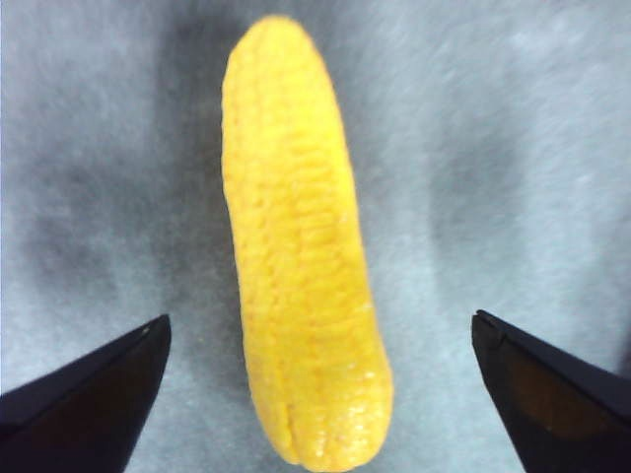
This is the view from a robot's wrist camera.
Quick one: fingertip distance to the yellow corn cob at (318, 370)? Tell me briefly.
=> My estimate: 0.5 in.
